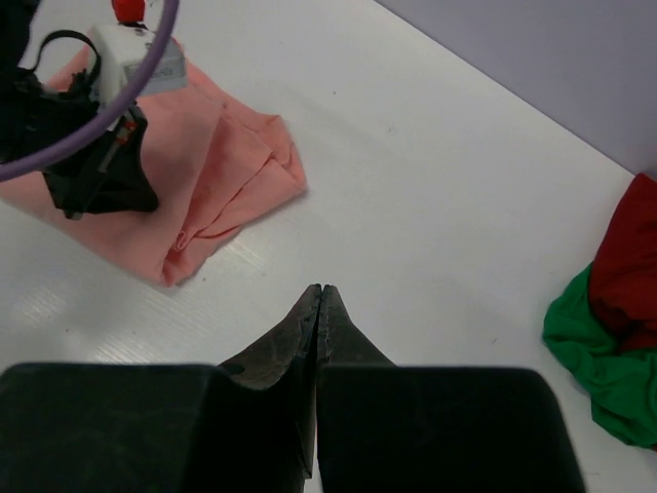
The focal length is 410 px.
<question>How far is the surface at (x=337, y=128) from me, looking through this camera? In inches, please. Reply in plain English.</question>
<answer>The distance between the lens and the surface at (x=337, y=128) is 19.1 inches.</answer>
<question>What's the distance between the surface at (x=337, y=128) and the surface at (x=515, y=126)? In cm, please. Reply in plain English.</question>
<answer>The segment joining the surface at (x=337, y=128) and the surface at (x=515, y=126) has a length of 23.5 centimeters.</answer>
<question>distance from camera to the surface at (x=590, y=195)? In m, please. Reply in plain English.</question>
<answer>The z-distance from the camera to the surface at (x=590, y=195) is 0.516 meters.</answer>
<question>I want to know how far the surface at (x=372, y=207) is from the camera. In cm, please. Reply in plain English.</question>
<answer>The surface at (x=372, y=207) sits 47.2 centimeters from the camera.</answer>
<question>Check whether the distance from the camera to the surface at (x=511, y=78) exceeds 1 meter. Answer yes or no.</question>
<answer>No.</answer>
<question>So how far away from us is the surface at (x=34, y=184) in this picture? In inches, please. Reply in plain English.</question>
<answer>The surface at (x=34, y=184) appears at a camera distance of 16.4 inches.</answer>
